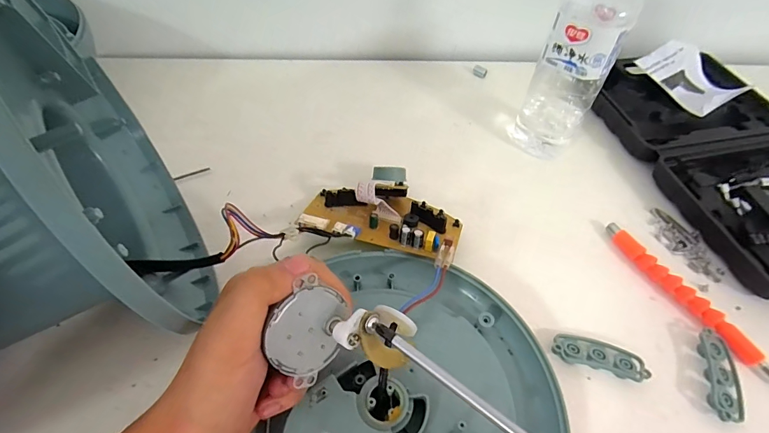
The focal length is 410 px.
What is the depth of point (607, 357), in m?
0.316
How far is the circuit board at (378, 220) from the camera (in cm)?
37.4
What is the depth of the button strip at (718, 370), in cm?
31.7
